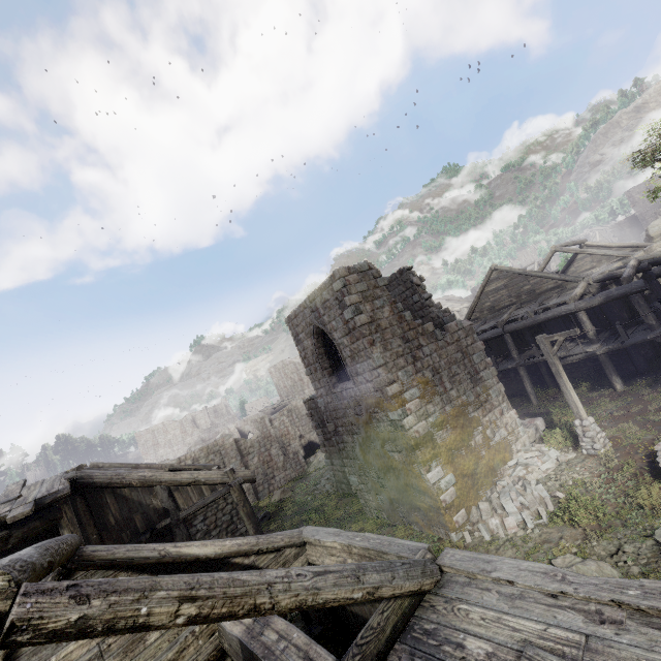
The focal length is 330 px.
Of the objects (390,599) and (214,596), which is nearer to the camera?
(214,596)

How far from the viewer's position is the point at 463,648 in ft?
12.8

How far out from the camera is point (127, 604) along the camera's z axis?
3039mm

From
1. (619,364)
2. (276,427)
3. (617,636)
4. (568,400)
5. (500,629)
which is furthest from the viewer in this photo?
(276,427)

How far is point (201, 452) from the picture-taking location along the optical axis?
27609mm

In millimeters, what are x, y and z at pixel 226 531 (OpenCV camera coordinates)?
(-4134, 8001, 13164)

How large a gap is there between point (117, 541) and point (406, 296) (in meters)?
16.0

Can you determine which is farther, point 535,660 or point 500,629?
point 500,629

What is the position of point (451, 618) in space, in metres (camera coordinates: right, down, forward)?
(1.60, 3.79, 4.35)

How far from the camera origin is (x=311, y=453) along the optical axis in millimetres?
35719

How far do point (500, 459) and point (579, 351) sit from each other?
8486mm

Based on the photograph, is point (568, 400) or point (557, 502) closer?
point (557, 502)

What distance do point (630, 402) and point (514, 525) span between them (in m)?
9.40

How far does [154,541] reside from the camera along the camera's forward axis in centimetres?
1197

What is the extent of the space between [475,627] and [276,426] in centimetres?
2857

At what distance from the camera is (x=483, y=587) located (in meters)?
4.57

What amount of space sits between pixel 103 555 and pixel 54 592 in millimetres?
4744

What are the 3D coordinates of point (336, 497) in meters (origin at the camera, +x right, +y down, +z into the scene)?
(0.36, 10.46, 20.73)

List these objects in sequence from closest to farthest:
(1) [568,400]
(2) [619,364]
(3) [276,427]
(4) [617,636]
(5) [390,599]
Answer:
(4) [617,636]
(5) [390,599]
(1) [568,400]
(2) [619,364]
(3) [276,427]

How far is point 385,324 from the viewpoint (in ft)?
42.8

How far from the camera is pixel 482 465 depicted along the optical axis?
13125 millimetres

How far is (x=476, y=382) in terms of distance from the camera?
14.4 m

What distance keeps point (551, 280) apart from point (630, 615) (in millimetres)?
20571
